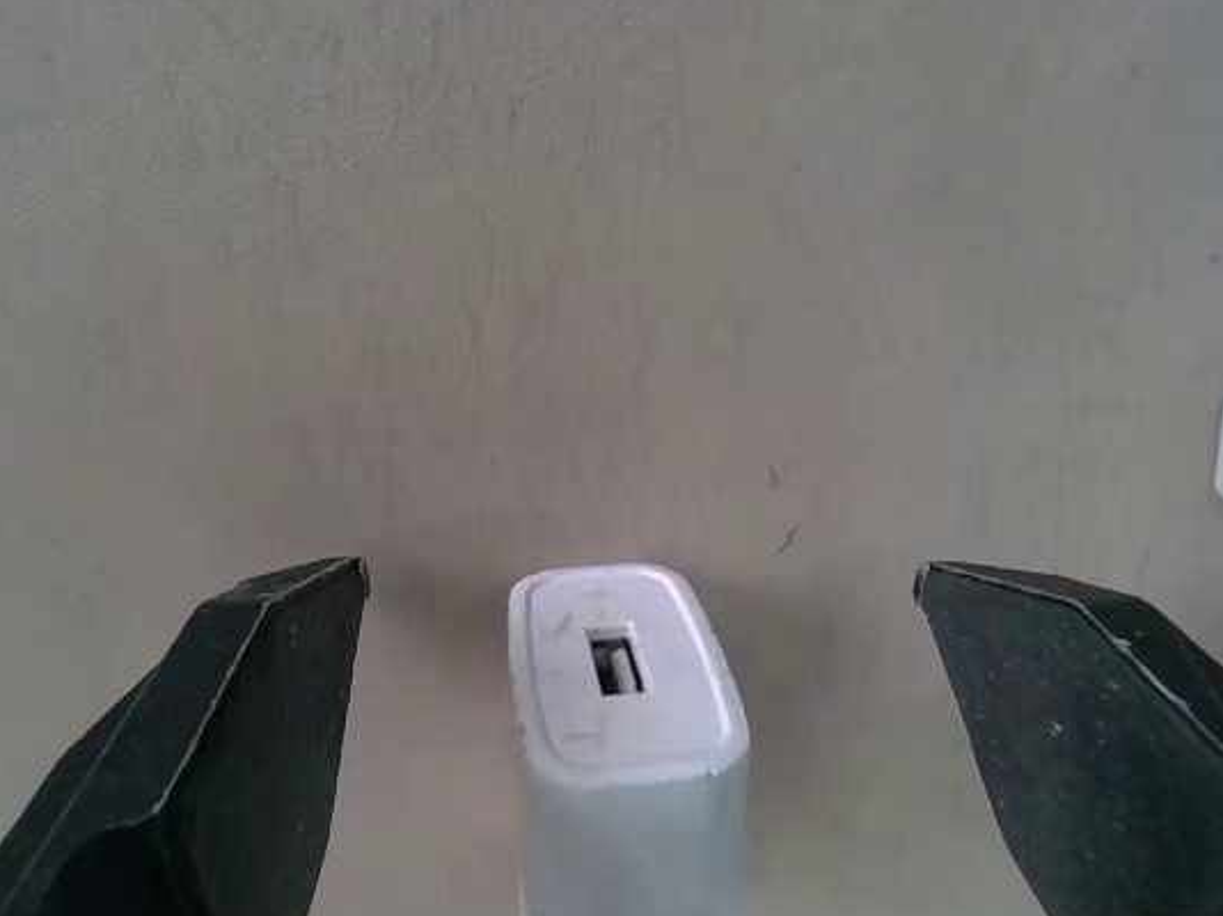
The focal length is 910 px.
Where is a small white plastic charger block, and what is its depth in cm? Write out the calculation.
Position in the image: (635, 736)
Edge pixels: (528, 798), (745, 787)
Size in the image = sqrt((745 - 528)^2 + (798 - 787)^2) = 217 px
Actual size ≈ 2.1 cm
Depth = focal length * actual size / size in the image = 910 * 2.1 / 217 = 8.8 cm
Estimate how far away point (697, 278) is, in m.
0.103
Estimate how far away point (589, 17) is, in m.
0.091
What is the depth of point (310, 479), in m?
0.107
